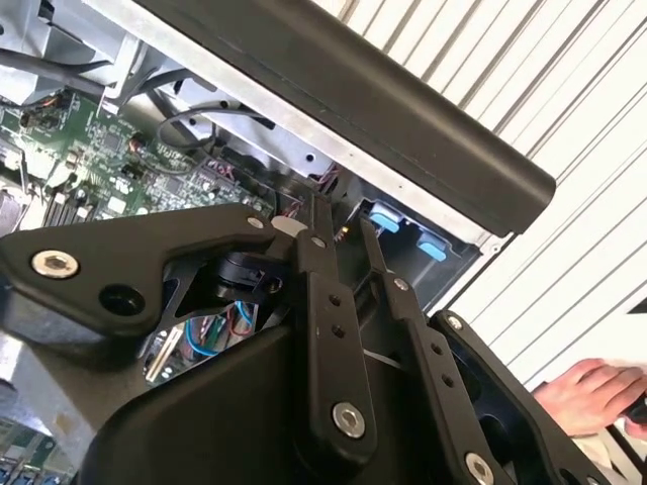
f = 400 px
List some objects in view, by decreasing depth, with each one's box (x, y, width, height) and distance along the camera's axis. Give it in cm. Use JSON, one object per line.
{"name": "black cable", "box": [19, 150, 10, 45], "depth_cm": 34.4}
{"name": "green circuit board", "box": [0, 94, 274, 125], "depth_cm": 33.5}
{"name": "black cable", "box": [156, 107, 109, 44], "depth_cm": 33.1}
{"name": "black cable", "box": [147, 90, 50, 52], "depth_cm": 32.8}
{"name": "black cable", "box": [44, 60, 68, 14], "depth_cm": 26.0}
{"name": "black cable", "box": [132, 69, 61, 28], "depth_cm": 22.2}
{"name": "black cable", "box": [0, 48, 105, 48], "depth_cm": 20.0}

